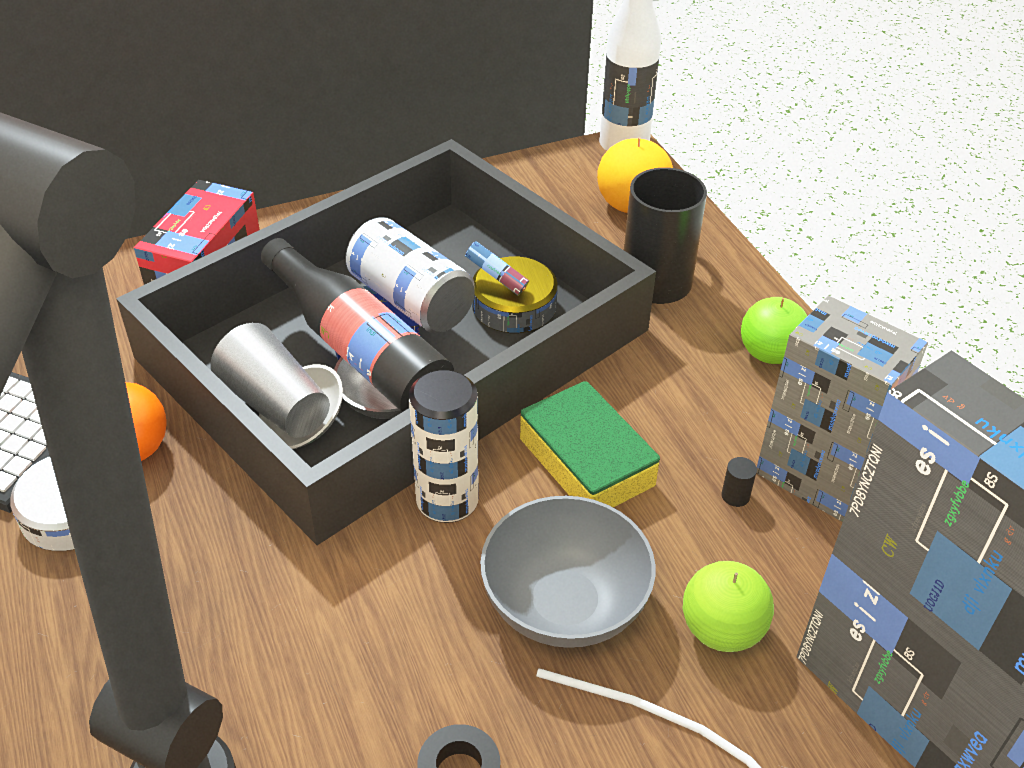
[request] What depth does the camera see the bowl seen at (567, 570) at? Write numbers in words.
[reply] Ninety-three centimetres.
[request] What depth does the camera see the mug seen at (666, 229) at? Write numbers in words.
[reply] One hundred eleven centimetres.
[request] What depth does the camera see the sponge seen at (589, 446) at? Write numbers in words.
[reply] Ninety-eight centimetres.
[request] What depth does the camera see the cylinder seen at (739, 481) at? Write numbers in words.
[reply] Ninety-six centimetres.
